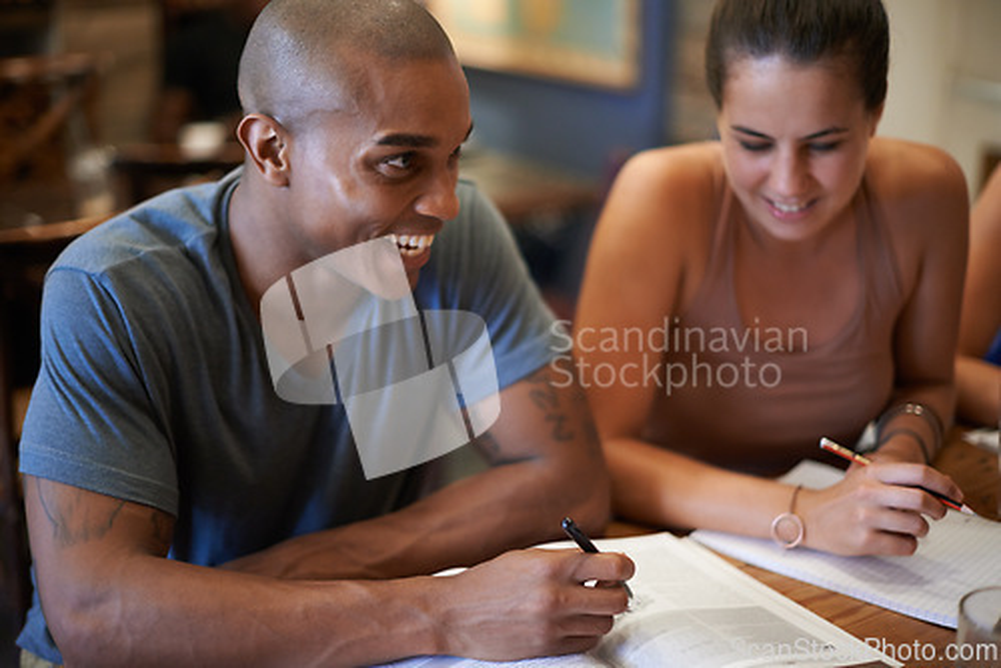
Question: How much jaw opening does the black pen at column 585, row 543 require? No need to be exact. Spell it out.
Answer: one centimetre

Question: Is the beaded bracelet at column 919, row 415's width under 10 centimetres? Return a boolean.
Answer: true

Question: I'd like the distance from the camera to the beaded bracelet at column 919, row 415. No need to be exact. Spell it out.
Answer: one hundred seventy-eight centimetres

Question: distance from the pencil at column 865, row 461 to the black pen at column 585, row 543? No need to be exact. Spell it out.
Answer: thirty-two centimetres

